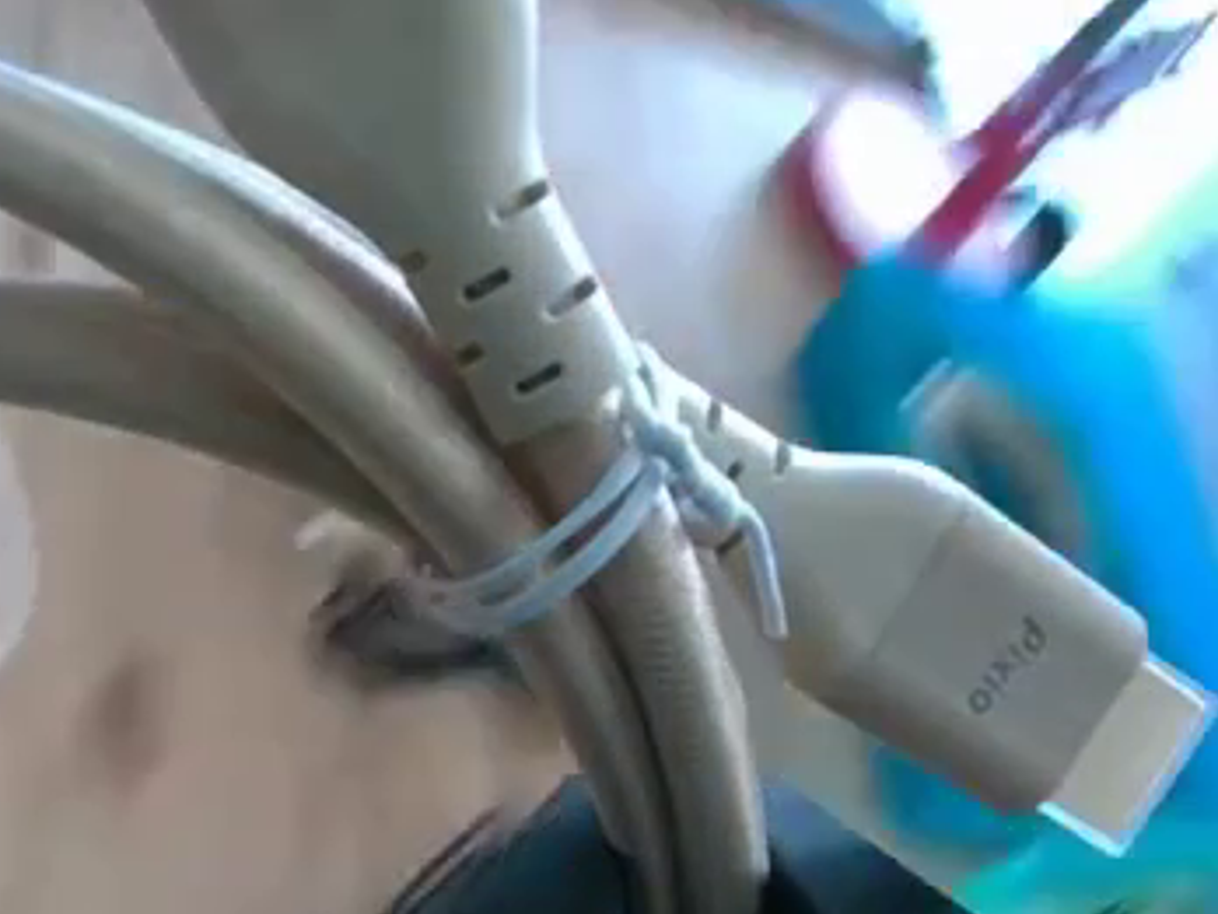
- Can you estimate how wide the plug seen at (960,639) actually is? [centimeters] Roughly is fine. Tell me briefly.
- The plug seen at (960,639): about 2 cm.
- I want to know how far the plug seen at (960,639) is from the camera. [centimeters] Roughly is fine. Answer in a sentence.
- Its depth is about 9 cm.
